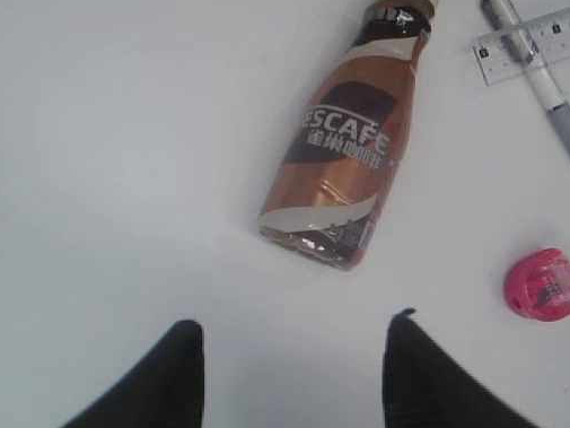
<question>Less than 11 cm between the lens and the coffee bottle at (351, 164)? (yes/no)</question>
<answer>no</answer>
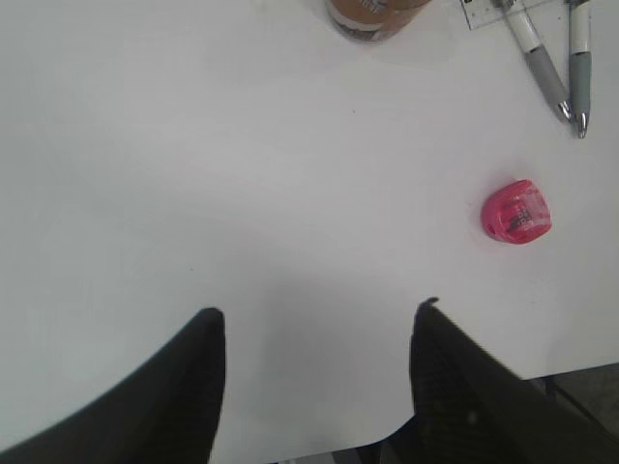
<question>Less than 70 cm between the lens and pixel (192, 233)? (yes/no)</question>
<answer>yes</answer>
